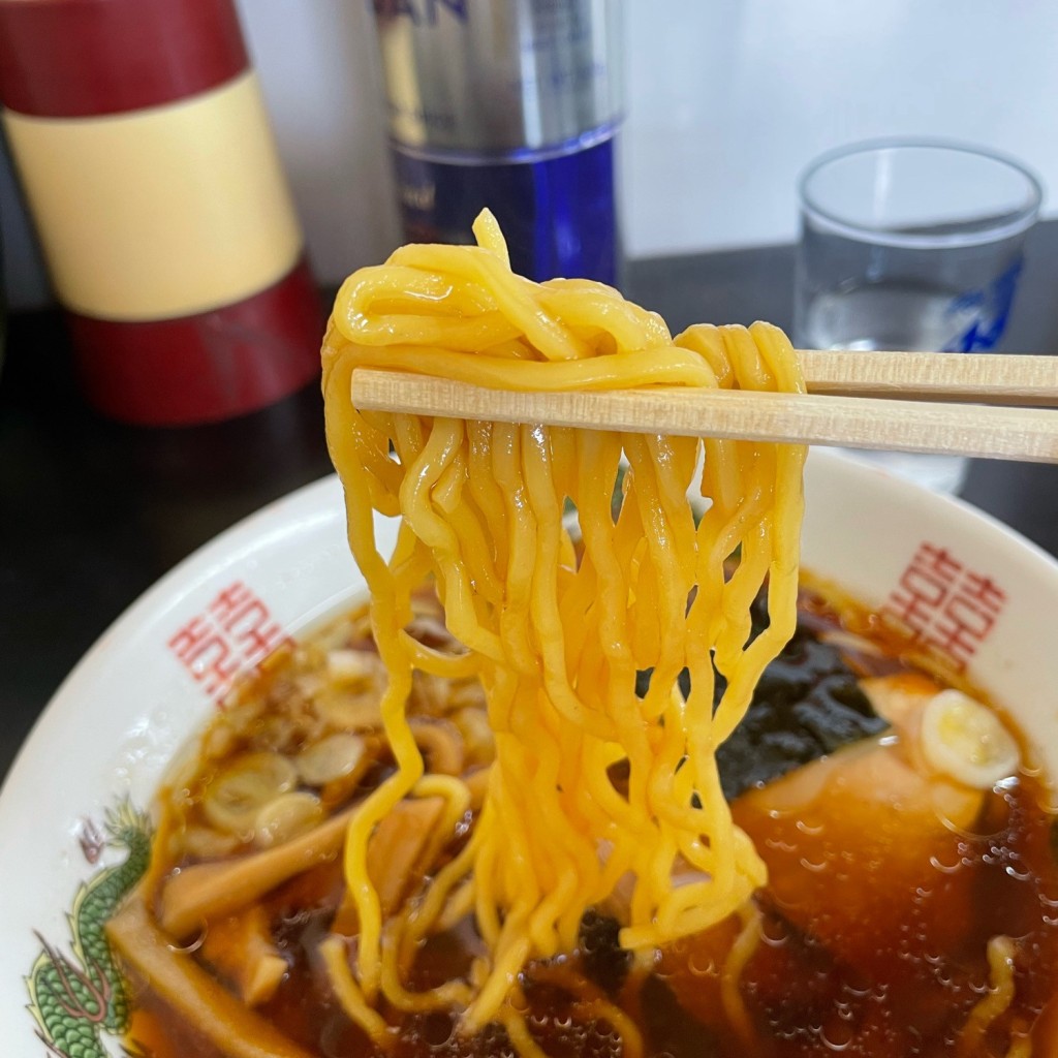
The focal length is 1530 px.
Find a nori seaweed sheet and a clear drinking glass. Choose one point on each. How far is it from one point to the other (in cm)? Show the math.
Nori seaweed sheet: pixel (791, 713), depth ≈ 33.1 cm
Clear drinking glass: pixel (911, 257), depth ≈ 37.8 cm
Gap in the image plane ≈ 11.3 cm
Depth gap = 37.8 − 33.1 = 4.7 cm
Distance = √(gap in the image plane² + depth gap²) = √(11.3² + 4.7²) = 12.2 cm
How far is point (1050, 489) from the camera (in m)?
0.38
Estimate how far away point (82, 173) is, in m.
0.36
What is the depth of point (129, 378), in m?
0.40
